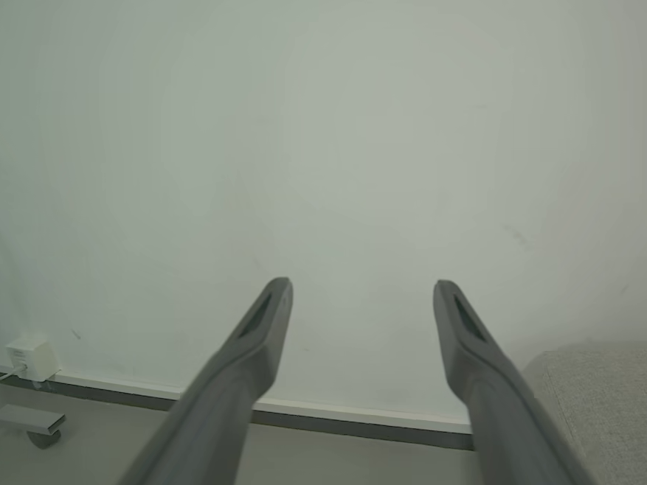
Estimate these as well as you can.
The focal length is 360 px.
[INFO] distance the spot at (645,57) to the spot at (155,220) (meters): 0.782
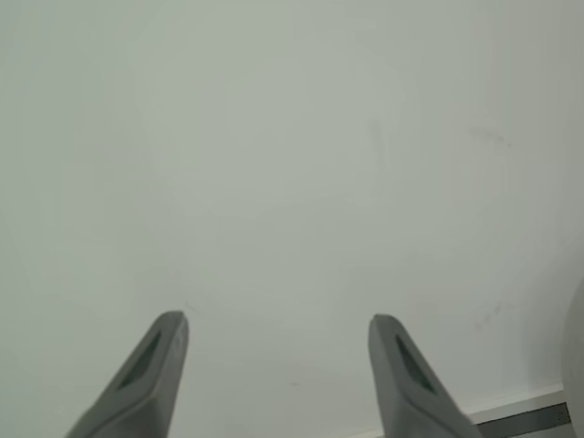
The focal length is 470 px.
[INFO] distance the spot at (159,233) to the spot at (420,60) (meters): 0.370
